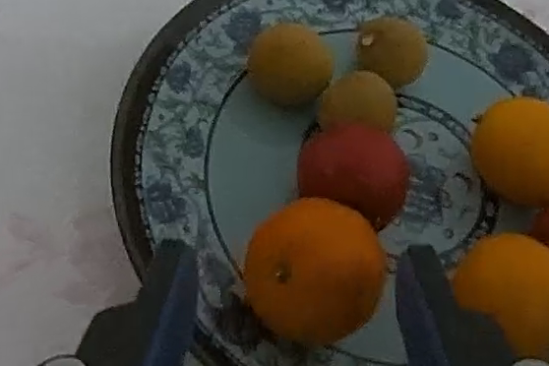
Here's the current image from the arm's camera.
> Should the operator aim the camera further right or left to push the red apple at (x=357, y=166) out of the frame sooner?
left
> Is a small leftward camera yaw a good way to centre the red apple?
no
